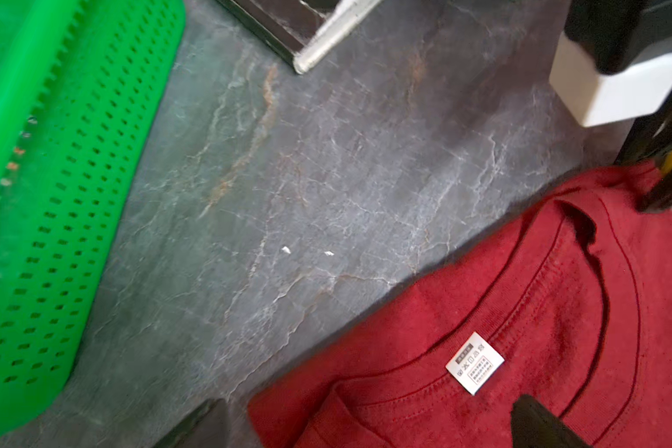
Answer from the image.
Sighting down the gripper, is the white paper label within 2 inches of that line?
a. No
b. Yes
Answer: a.
Current distance from fingertips to the dark red t-shirt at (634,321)?
a. 9.9 inches
b. 6.2 inches
Answer: b.
What's the remaining forward stroke to the white paper label?
a. 0.4 inches
b. 4.6 inches
c. 2.1 inches
d. 1.0 inches
Answer: c.
